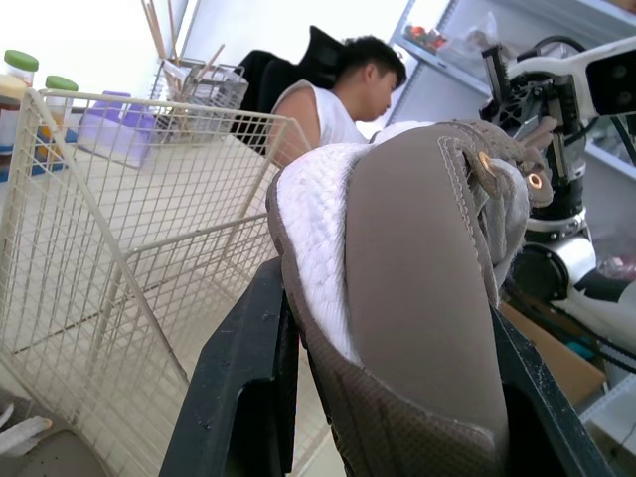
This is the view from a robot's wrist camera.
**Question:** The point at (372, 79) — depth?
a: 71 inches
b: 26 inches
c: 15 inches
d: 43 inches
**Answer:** d

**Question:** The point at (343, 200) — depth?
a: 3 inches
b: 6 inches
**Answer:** a

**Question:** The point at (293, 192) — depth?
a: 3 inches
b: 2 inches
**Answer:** a

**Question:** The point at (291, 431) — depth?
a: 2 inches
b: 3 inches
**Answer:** b

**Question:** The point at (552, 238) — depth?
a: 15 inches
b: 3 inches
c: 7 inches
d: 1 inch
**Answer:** a

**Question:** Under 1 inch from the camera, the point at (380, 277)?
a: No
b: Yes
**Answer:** a

